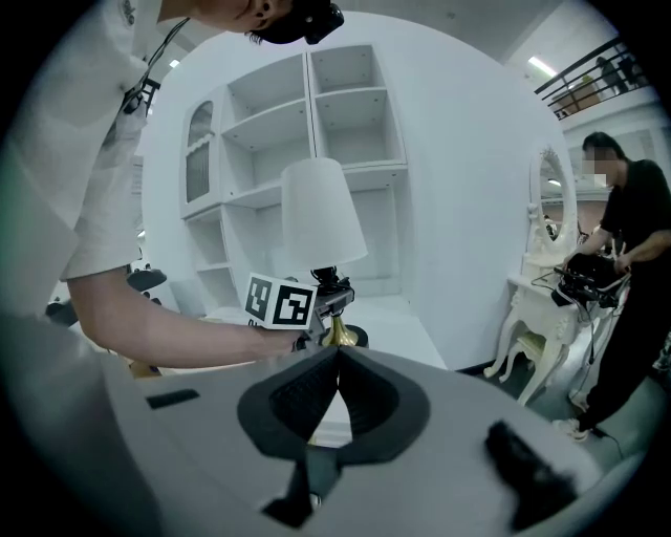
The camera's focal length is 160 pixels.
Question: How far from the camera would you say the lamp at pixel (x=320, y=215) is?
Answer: 9in

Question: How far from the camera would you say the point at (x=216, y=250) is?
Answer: 31in

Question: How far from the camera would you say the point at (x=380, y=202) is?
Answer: 27in

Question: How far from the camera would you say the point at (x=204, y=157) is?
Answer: 20in

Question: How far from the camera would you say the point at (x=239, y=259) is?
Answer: 25in

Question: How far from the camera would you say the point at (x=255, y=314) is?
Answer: 8in

